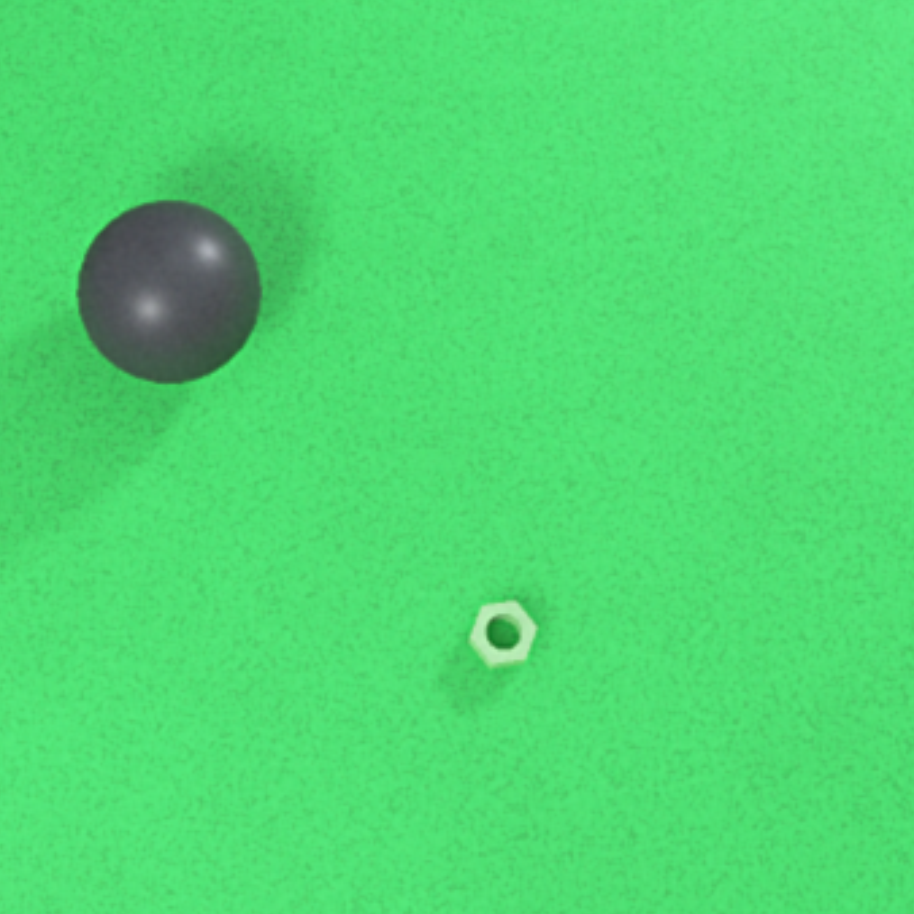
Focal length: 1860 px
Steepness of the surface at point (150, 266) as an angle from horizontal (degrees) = 8
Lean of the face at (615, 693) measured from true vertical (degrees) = 90
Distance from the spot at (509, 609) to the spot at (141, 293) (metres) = 0.159
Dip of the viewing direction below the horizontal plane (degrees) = 74
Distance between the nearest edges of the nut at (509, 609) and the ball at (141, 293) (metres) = 0.117
